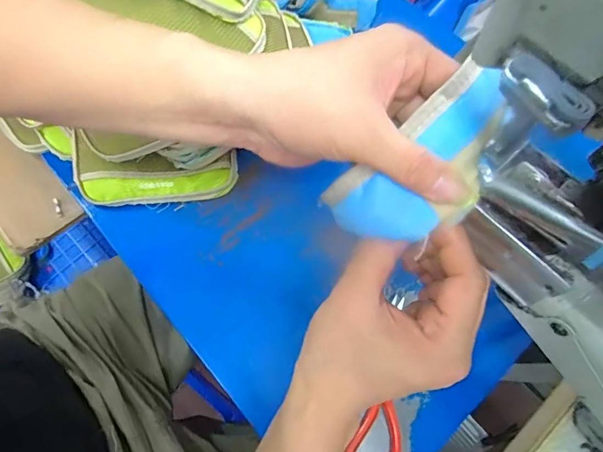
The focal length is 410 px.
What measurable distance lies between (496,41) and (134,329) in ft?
1.517

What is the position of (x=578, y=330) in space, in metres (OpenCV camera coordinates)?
(0.149, 0.056, 0.218)

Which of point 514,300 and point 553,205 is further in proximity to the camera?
point 514,300

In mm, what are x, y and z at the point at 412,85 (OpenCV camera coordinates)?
(60, -76, 220)

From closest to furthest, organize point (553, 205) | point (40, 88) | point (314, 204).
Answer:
point (553, 205), point (40, 88), point (314, 204)

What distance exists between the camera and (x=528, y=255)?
212 millimetres

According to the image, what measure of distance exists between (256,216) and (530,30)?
0.368m

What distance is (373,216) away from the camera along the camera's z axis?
227 millimetres

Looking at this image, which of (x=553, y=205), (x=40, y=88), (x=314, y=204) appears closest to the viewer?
(x=553, y=205)

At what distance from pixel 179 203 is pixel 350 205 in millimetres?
320

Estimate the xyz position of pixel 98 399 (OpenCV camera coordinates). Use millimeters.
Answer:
(-208, 178, 415)

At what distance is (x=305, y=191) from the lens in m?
0.472

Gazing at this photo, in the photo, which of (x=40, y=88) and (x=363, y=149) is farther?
(x=40, y=88)

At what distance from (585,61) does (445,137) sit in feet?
0.279

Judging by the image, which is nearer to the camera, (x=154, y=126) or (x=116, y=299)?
(x=154, y=126)

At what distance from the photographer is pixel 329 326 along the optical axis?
23.6 cm

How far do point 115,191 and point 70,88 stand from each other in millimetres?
273

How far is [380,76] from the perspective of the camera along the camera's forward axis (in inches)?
8.14

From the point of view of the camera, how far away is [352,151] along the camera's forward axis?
20.2cm

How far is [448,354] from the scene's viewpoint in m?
0.205

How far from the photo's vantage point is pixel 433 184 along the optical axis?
207 millimetres

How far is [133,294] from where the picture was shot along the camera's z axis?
0.485m

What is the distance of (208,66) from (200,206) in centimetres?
31.5
